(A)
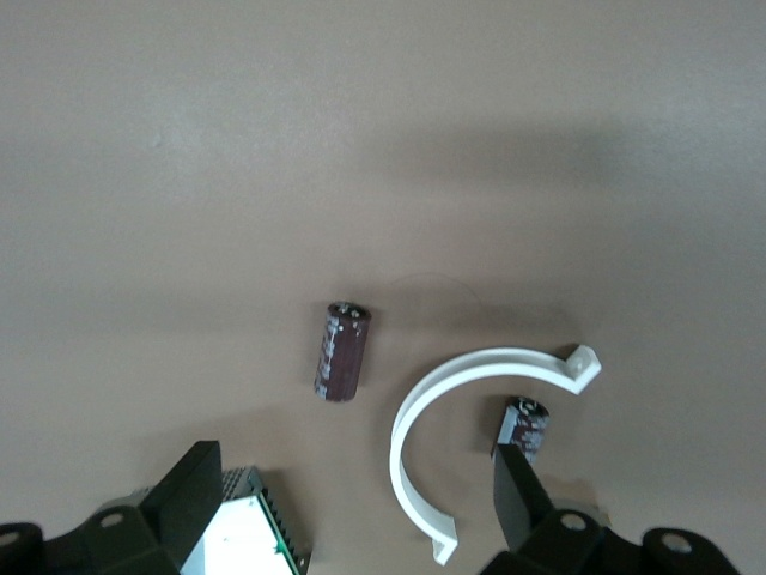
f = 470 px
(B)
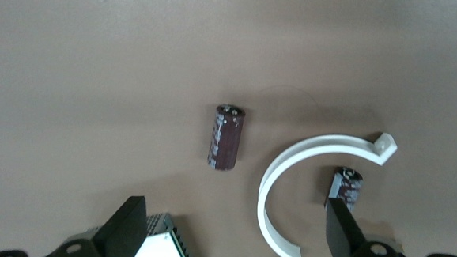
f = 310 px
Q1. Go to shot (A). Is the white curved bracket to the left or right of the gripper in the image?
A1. Right

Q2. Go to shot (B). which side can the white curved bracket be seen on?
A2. Right

